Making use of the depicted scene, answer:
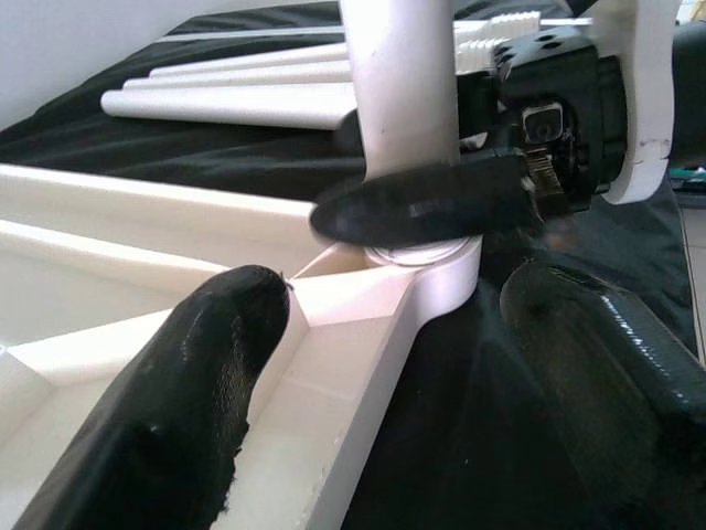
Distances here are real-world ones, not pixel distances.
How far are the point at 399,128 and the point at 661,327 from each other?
0.109 metres

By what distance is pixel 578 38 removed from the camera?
0.446 feet

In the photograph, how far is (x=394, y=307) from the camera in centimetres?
20.0

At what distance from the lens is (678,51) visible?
0.405 feet

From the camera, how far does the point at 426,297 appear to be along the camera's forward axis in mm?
200

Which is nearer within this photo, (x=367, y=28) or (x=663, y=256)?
(x=367, y=28)

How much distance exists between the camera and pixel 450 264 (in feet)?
0.606

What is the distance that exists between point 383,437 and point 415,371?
34 millimetres

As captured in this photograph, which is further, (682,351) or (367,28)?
(367,28)

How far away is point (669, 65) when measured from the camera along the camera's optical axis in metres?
0.120

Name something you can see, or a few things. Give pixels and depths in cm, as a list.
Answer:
- round corner socket (425, 272): 18.6 cm

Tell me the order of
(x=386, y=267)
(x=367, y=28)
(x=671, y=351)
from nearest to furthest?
1. (x=671, y=351)
2. (x=367, y=28)
3. (x=386, y=267)

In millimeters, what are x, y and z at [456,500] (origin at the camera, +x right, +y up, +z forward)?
(38, -89, 164)

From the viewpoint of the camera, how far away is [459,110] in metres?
0.168

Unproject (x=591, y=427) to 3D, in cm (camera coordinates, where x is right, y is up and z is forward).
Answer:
(3.7, -2.6, 6.8)

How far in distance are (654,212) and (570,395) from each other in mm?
242

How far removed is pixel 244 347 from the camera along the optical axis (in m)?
0.078

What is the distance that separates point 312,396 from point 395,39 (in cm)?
14.1
